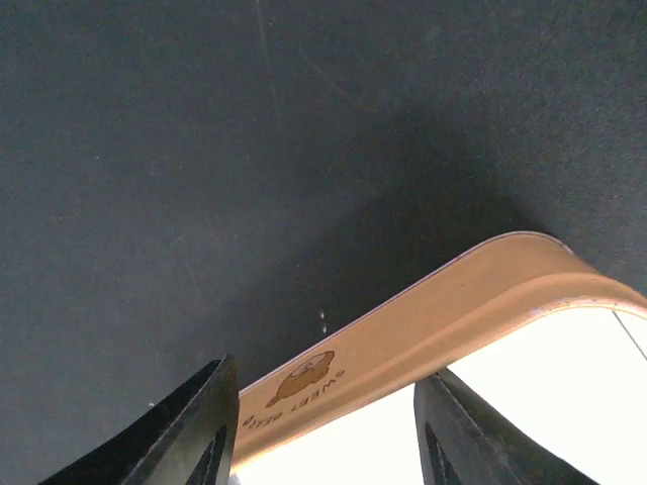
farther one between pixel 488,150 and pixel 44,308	pixel 44,308
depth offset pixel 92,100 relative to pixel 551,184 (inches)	1.2
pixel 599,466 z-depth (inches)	5.3
